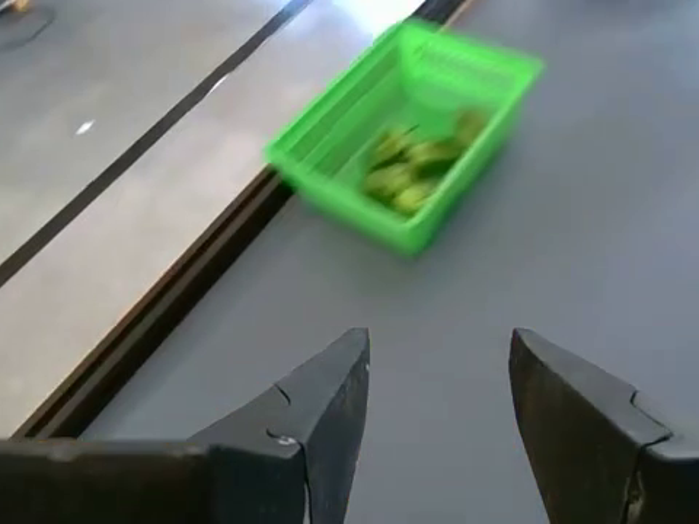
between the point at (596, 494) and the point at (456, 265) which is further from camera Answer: point at (456, 265)
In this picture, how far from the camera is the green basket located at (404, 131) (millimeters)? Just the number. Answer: 326
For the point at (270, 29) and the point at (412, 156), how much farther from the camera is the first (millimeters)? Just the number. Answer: 1708
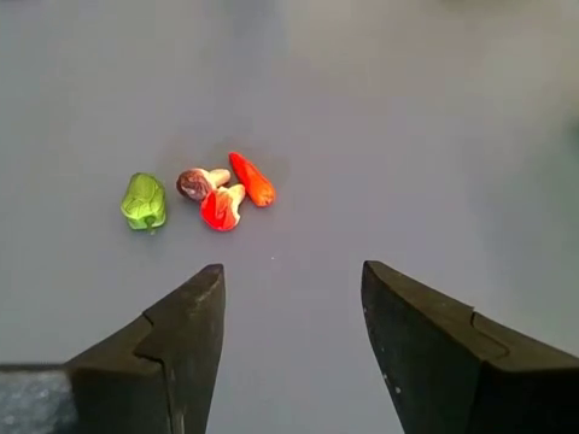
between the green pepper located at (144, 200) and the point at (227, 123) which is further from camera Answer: point at (227, 123)
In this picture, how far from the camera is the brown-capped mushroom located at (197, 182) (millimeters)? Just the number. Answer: 247
